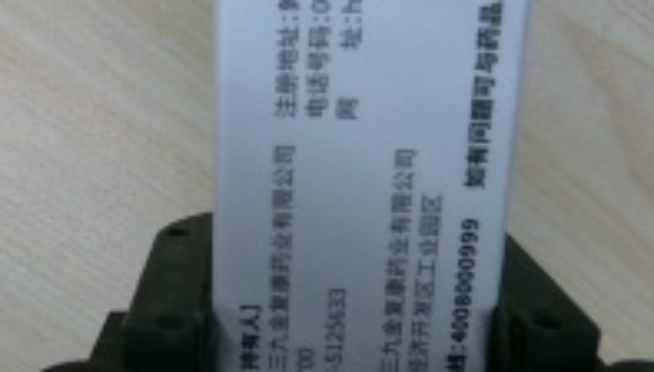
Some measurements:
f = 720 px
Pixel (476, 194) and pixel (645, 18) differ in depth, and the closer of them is pixel (476, 194).
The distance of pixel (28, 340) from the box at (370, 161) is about 5.0 inches.
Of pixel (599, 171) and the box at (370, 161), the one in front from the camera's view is the box at (370, 161).
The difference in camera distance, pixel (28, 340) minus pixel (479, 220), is 3.6 inches.
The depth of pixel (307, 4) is 2.8 inches.
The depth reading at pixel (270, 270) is 3.0 inches.
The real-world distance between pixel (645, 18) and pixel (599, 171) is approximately 1.3 inches.
